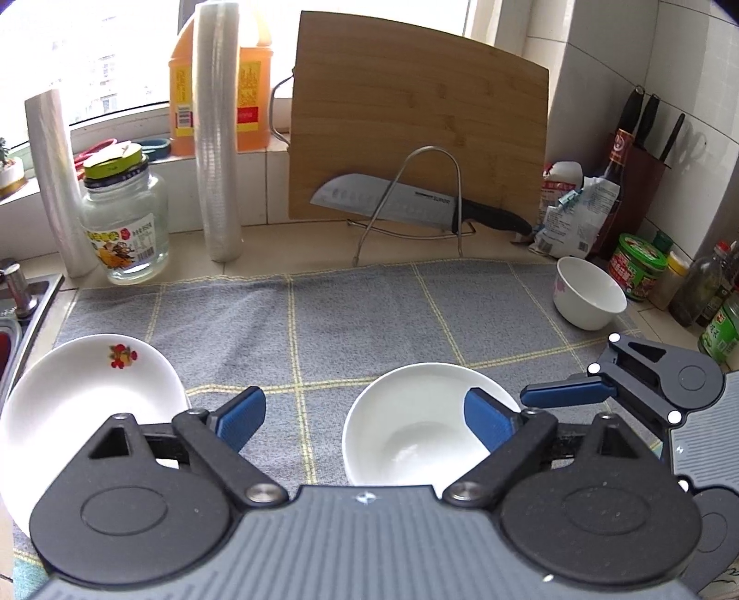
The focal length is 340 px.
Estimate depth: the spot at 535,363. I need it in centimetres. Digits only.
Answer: 32.6
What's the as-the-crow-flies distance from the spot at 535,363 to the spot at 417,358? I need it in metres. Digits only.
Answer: 0.130
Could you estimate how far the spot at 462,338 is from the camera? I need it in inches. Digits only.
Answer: 13.4
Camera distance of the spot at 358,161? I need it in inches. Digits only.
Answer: 14.2
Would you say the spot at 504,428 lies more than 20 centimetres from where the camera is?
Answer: Nope
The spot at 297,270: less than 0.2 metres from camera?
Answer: Nope
